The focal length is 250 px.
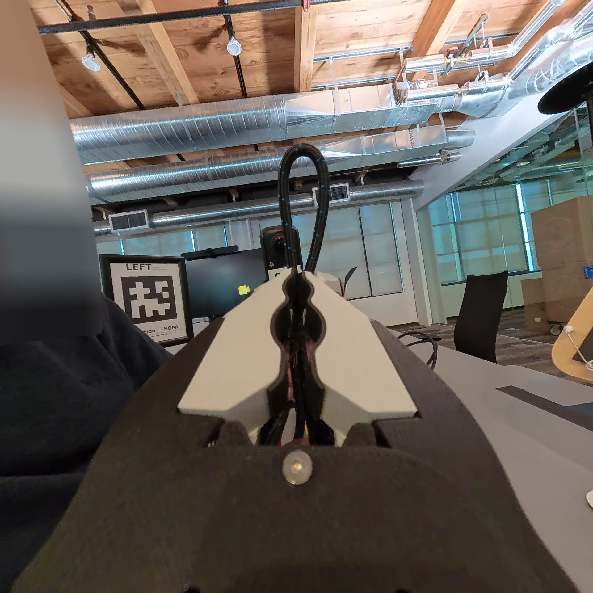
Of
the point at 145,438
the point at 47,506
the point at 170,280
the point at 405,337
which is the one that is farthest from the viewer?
the point at 405,337

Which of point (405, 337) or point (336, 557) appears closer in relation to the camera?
point (336, 557)

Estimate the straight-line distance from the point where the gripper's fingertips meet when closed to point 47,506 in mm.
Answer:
269

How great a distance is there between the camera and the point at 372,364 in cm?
7.7

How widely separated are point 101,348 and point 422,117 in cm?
370.1

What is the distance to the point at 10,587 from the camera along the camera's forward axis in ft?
0.528

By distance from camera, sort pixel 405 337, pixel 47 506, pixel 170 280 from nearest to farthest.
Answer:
pixel 47 506
pixel 170 280
pixel 405 337

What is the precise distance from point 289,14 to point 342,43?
61.8cm

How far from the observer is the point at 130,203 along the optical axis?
15.160 feet

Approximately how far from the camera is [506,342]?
3.289 m

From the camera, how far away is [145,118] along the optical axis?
97.06 inches

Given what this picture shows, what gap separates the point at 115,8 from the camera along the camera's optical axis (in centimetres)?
197.1

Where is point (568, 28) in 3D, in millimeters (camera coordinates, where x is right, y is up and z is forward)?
(2232, 2199, 2040)

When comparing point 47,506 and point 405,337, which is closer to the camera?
point 47,506

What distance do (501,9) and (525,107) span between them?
930mm

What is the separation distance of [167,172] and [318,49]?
2222mm

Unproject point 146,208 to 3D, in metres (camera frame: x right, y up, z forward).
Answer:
(-2.874, 1.696, 4.769)

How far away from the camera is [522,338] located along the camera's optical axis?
3.357m

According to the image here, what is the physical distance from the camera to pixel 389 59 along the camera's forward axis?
2.760m

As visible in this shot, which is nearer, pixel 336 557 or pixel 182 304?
pixel 336 557

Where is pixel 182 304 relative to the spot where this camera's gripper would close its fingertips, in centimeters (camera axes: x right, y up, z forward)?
(-40.6, -4.4, 73.7)

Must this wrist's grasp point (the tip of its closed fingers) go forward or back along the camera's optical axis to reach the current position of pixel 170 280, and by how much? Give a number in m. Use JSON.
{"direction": "forward", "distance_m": 0.714}

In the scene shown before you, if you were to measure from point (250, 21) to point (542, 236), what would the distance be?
402.0cm

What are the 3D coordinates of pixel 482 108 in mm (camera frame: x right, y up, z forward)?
(2114, 2135, 2822)

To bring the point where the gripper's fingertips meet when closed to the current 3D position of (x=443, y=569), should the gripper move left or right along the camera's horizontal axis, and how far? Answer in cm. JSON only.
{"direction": "right", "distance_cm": 2.2}

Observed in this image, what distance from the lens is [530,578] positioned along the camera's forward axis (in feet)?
0.125

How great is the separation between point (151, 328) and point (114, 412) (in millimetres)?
604
